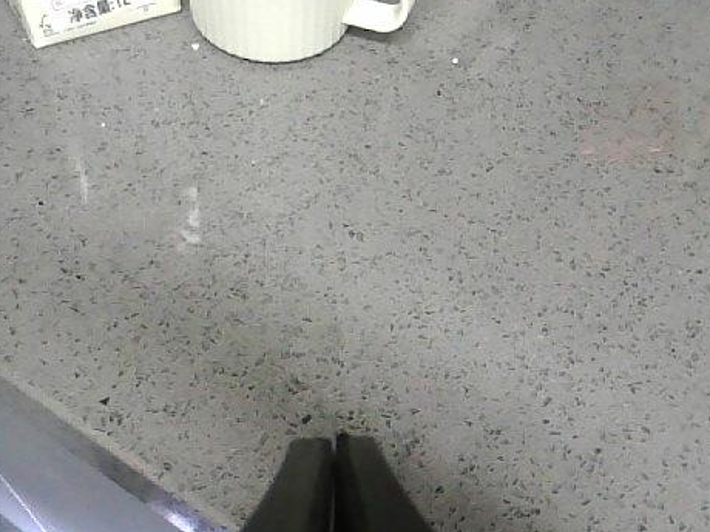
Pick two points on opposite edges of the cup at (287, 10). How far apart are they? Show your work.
Actual span ≈ 9.5 cm
Edge pixels: (192, 10), (409, 10)
Span in the image = 409 − 192 = 217 px
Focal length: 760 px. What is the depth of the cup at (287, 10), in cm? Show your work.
Depth = focal length × actual span ÷ span in the image = 760 × 9.5 ÷ 217 = 33.3 cm
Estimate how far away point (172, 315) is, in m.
0.26
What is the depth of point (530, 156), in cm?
32.2
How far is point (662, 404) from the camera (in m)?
0.26
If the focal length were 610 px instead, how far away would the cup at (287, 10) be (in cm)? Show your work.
Depth = focal length × actual span ÷ span in the image = 610 × 9.5 ÷ 217 = 26.7 cm
